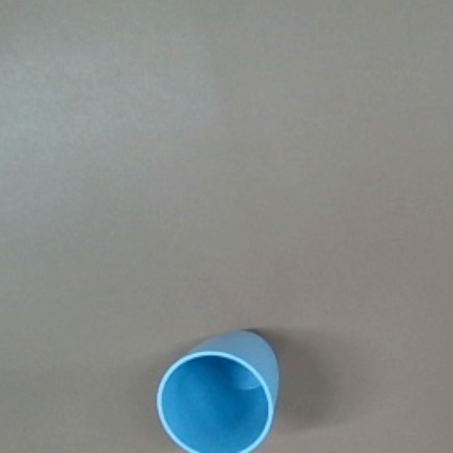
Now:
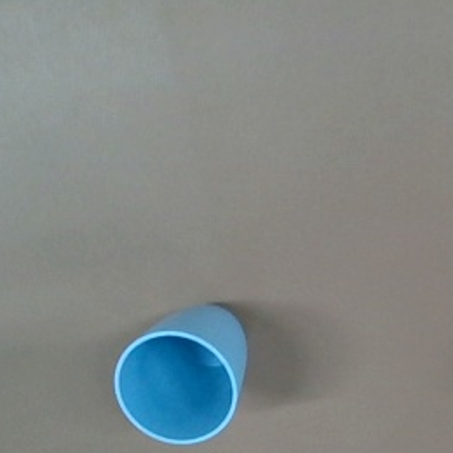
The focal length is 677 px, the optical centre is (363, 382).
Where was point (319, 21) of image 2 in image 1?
[357, 72]
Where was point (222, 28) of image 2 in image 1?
[267, 77]
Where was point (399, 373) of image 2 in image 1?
[422, 400]
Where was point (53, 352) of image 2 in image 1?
[93, 374]
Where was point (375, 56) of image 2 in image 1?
[407, 104]
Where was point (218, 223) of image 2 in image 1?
[256, 255]
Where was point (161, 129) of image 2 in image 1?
[207, 167]
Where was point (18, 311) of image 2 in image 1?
[63, 333]
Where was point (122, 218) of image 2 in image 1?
[166, 248]
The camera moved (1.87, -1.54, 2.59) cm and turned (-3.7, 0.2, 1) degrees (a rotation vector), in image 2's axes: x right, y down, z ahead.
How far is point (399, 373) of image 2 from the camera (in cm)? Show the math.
Same point in image 1: (422, 400)
Lens distortion: small
Without the rotation = (422, 400) rotated by (3.7, -0.2, -1) degrees = (420, 355)
Shift in x = 420 - 399 = 21 px
Pixels from centre = 420 - 363 = 57 px
Depth = (focal length × move right - pixels from centre × move ahead) / shift = (677 × 1.87 - 57 × 2.59) / 21 = (1265.99 - 147.63) / 21 = 1118.36 / 21 = 53.3 cm
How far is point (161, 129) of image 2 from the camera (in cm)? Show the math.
Same point in image 1: (207, 167)
Lens distortion: small
Without the rotation = (207, 167) rotated by (3.7, -0.2, -1) degrees = (197, 120)
Shift in x = 197 - 161 = 36 px
Pixels from centre = 197 - 363 = -166 px
Depth = (focal length × move right - pixels from centre × move ahead) / shift = (677 × 1.87 - (-166) × 2.59) / 36 = (1265.99 - (-429.94)) / 36 = 1695.93 / 36 = 47.1 cm
